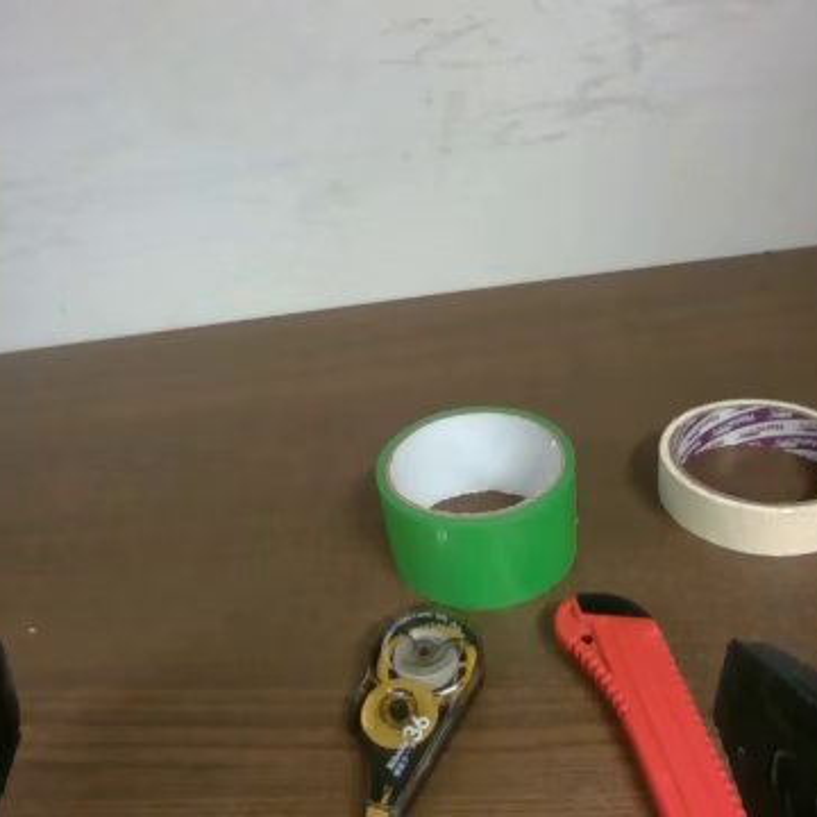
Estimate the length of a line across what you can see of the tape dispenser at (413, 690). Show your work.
True size ≈ 7.0 cm
Edges: (367, 772), (454, 620)
Size in the image = √((454 - 367)² + (772 - 620)²) = 175 px
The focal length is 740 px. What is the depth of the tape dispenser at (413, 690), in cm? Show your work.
Distance = focal length · true size / size in the image = 740 · 7.0 / 175 = 29.6 cm
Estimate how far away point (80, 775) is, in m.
0.29
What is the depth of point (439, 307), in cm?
60.0
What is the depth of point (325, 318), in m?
0.62
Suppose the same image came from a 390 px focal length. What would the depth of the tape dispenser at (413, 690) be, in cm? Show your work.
Distance = focal length · true size / size in the image = 390 · 7.0 / 175 = 15.6 cm
